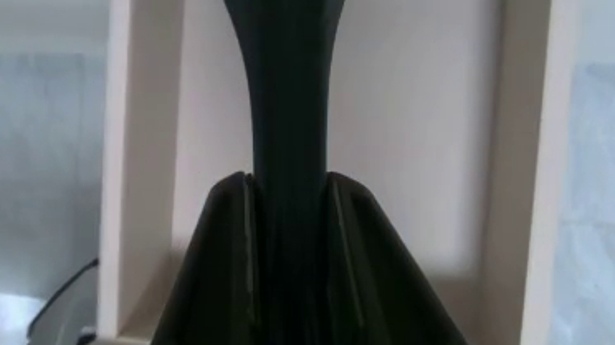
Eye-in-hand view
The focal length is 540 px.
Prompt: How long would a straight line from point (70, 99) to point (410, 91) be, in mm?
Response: Approximately 661 mm

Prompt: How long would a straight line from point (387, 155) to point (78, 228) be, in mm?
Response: Approximately 647 mm

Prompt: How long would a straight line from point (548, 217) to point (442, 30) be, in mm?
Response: Approximately 213 mm

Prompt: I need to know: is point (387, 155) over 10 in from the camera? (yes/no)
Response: Yes

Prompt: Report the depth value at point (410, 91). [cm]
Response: Approximately 52.9 cm

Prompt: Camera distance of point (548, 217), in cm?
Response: Approximately 39.2 cm

